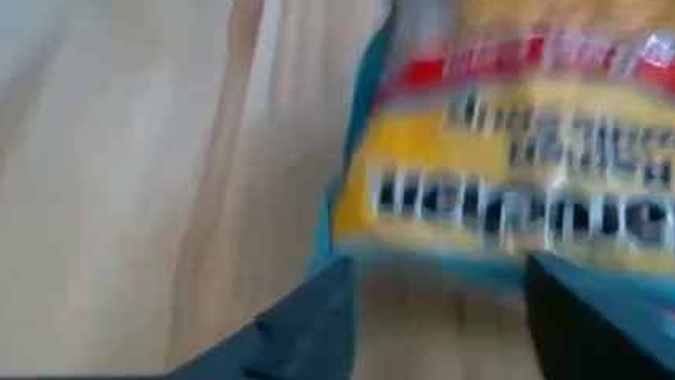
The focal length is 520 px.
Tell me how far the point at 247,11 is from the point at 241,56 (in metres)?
0.034

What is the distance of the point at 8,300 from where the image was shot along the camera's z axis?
0.170 metres

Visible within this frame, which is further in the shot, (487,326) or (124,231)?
(124,231)

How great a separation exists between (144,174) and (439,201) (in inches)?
4.71

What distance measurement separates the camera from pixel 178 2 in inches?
10.49

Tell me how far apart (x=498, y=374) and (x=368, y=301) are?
38 millimetres

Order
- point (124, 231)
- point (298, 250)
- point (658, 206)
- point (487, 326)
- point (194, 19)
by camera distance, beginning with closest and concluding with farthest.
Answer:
point (658, 206) → point (487, 326) → point (298, 250) → point (124, 231) → point (194, 19)

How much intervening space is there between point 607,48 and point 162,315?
0.141 metres

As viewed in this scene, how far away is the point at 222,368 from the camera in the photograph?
63 millimetres

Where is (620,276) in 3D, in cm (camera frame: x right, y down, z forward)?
(5.6, 1.7, 9.6)

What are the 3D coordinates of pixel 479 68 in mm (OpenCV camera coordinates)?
(36, -31, 128)

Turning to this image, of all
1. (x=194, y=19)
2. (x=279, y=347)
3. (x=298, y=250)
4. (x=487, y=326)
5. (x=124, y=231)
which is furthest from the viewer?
(x=194, y=19)

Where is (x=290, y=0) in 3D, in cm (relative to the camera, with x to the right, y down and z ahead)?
(-2.1, -8.8, 24.4)

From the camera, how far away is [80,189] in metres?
0.195

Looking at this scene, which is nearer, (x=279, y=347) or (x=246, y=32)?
(x=279, y=347)

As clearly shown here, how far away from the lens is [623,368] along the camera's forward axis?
65 mm

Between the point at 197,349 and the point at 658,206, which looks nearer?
the point at 658,206

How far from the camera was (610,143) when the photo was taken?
11.0 centimetres

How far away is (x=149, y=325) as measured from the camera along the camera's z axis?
15.1 centimetres

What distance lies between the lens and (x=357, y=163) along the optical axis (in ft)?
0.409

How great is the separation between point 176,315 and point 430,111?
3.58 inches

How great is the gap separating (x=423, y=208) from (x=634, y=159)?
4.8cm

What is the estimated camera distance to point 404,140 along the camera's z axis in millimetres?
123
